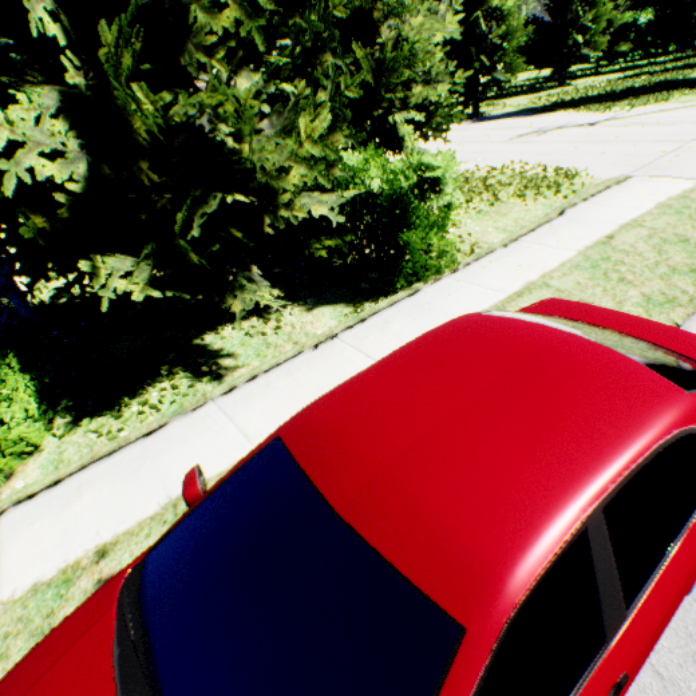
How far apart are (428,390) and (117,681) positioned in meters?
1.85

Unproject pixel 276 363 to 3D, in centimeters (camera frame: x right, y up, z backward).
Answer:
(-92, -20, -551)

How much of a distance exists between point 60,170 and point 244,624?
4.47m

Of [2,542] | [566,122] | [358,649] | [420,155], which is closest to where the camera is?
[358,649]

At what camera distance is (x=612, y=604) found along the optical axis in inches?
64.3

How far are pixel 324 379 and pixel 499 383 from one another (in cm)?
310

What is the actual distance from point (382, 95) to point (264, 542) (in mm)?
10077

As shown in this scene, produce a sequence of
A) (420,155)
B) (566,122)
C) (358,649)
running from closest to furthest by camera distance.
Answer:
(358,649), (420,155), (566,122)

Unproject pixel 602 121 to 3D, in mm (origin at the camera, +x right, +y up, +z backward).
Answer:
(9421, 8360, -15879)

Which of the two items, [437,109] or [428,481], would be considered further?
[437,109]

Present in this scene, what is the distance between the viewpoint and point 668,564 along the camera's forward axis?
5.99 ft

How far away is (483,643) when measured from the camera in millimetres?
1329

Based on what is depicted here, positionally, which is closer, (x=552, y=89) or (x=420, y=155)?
(x=420, y=155)

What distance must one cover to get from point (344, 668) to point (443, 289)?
18.3ft

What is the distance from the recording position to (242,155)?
4659 millimetres

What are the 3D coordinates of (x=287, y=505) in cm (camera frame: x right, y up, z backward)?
(-27, -70, -190)

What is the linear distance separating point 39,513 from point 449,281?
580 cm

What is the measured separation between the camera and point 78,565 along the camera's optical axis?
136 inches

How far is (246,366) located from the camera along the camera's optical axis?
227 inches

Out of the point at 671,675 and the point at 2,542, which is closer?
the point at 671,675

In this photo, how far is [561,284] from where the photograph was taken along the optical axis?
5980mm

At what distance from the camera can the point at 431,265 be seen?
6.44 meters

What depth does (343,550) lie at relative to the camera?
165cm
